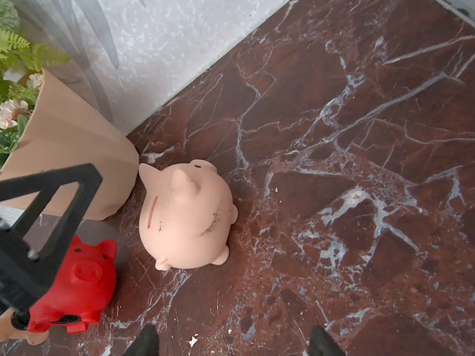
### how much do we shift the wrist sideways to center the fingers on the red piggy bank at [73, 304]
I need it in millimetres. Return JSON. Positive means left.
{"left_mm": 202}

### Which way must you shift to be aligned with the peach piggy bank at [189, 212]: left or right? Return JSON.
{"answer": "left"}

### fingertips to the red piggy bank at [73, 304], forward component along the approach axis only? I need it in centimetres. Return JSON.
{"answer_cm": 17}

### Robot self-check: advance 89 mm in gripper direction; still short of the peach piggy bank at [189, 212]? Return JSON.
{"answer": true}

